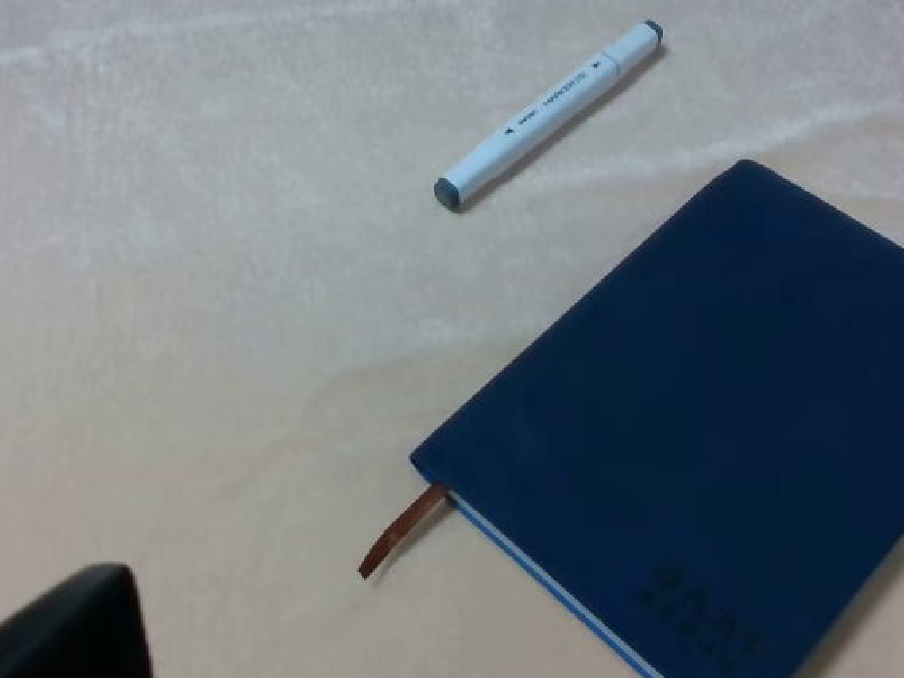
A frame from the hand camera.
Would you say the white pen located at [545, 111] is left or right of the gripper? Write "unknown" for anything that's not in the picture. Right
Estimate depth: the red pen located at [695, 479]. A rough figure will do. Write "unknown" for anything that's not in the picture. unknown
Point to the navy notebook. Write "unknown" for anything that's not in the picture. [725, 454]
